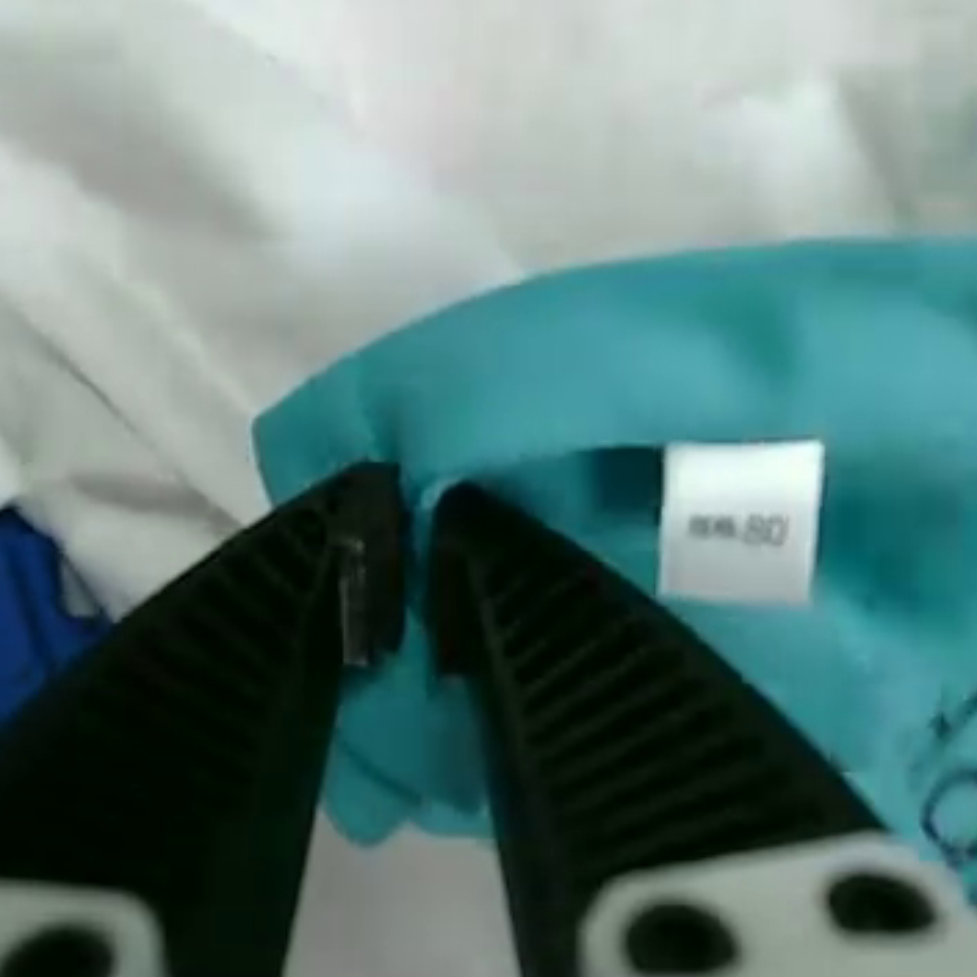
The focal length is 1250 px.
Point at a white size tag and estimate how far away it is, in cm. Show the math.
Pixel: (737, 502)
Endpoints: (741, 444), (741, 601)
Apparent span = 601 - 444 = 157 px
Physical span ≈ 1.7 cm
Distance = focal length · physical span / apparent span = 1250 · 1.7 / 157 = 13.5 cm
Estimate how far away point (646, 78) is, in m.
0.201
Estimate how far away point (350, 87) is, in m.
0.222
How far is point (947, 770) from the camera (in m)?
0.145
